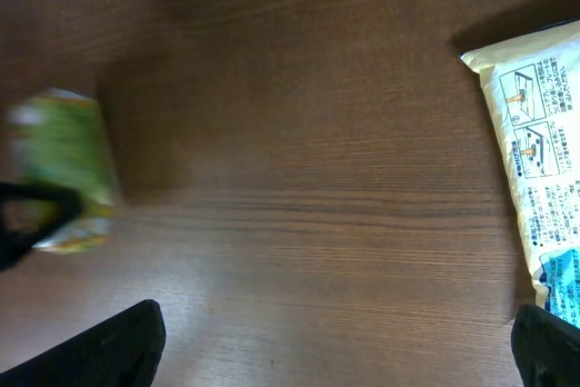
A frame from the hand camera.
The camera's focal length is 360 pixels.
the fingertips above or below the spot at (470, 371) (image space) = above
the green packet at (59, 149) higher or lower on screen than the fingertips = higher
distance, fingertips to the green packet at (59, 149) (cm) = 32
